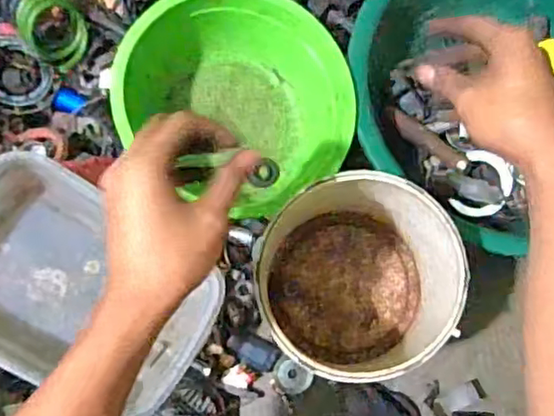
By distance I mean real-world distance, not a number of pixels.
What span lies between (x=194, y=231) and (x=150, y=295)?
4.6 cm

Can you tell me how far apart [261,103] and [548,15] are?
0.366m

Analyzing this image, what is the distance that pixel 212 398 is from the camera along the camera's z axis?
625mm

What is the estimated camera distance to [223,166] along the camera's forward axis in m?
0.399

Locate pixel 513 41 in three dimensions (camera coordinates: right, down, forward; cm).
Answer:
(16.6, -11.4, 40.5)

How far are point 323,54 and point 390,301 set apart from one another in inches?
11.07

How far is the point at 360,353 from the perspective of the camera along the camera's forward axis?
25.87 inches

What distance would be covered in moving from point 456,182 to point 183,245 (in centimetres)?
37.8

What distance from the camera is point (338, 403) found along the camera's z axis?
2.114ft

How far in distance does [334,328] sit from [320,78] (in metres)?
0.273

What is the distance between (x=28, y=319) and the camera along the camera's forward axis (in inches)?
23.77

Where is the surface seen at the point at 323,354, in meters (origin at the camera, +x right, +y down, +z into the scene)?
(0.055, 0.166, 0.655)

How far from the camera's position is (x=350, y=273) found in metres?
0.672

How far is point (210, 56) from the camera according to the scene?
666mm

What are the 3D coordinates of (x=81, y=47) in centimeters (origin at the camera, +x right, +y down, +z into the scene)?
(-20.2, -16.6, 67.3)

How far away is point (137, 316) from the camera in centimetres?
35.3

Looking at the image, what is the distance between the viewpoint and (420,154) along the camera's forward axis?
2.186 ft

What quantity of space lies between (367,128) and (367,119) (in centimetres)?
1.0
